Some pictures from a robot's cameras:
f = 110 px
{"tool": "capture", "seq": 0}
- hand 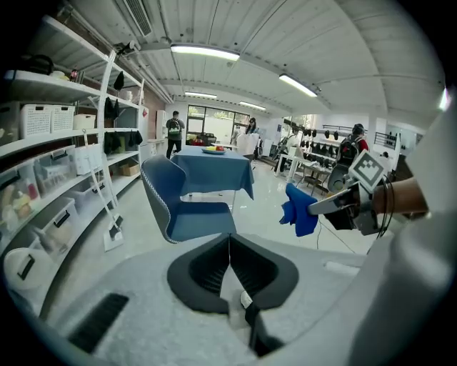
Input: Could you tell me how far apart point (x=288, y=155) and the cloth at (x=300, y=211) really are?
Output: ~10.7 feet
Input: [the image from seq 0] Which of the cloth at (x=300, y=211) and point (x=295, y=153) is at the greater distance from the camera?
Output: point (x=295, y=153)
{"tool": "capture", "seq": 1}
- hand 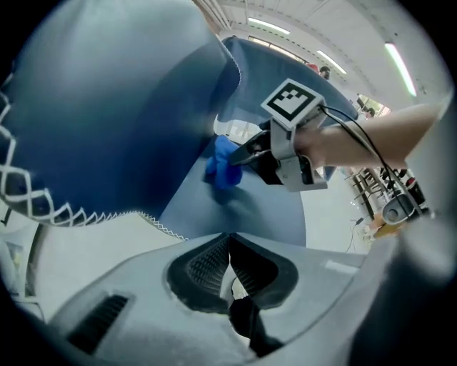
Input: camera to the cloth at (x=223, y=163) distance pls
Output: ~0.8 feet
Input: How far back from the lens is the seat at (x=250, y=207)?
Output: ~0.9 feet
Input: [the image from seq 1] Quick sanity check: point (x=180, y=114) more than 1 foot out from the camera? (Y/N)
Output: N
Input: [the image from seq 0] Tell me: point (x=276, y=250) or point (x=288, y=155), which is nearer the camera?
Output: point (x=276, y=250)
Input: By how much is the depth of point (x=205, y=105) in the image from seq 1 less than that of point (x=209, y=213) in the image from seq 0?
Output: 1.6 feet
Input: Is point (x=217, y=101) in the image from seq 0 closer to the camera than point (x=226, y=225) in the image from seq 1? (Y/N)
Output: N
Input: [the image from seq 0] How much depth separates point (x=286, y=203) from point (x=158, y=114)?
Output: ~9.8 feet
